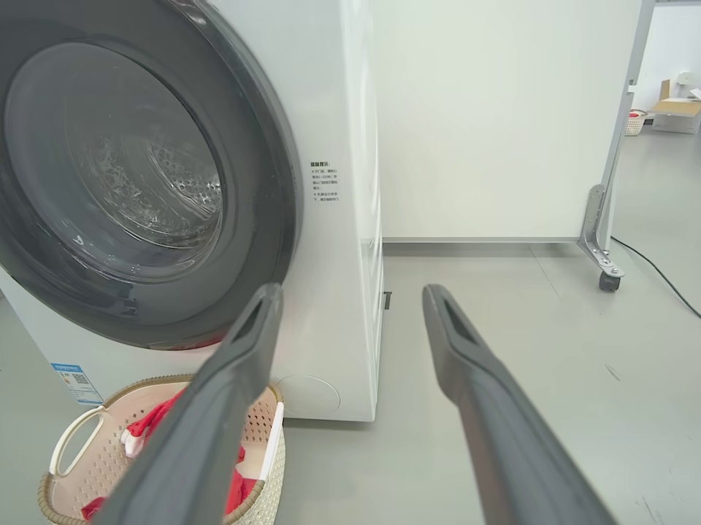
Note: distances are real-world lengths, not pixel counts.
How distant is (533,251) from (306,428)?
918mm

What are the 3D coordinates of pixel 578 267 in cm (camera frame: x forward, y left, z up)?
(104.9, -66.3, -1.7)

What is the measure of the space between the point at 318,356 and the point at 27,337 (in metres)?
0.946

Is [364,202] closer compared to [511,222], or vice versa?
[364,202]

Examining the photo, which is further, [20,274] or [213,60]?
[20,274]

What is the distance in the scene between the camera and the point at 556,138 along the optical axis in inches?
36.71

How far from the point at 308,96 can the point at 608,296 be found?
92.2cm

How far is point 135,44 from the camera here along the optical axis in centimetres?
33.3

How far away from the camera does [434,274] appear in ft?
3.563

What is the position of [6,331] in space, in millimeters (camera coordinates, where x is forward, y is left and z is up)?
(965, 1011, -200)

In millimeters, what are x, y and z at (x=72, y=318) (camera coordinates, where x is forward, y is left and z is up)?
(489, 403, -80)

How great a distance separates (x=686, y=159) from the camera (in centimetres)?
197.5

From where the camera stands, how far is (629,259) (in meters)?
1.067

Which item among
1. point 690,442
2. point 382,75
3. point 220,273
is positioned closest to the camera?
point 220,273

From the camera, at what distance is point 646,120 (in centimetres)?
285.0

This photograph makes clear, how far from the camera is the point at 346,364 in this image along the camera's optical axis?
54.0 cm

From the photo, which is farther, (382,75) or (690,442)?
(382,75)

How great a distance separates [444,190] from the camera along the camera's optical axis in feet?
3.395

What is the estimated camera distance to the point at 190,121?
1.261 ft

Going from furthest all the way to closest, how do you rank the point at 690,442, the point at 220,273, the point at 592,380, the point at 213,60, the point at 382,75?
the point at 382,75 > the point at 592,380 > the point at 690,442 > the point at 220,273 > the point at 213,60

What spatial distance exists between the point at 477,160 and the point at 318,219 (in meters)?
0.703

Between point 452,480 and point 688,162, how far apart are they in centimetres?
236.3

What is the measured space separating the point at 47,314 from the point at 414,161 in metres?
0.890
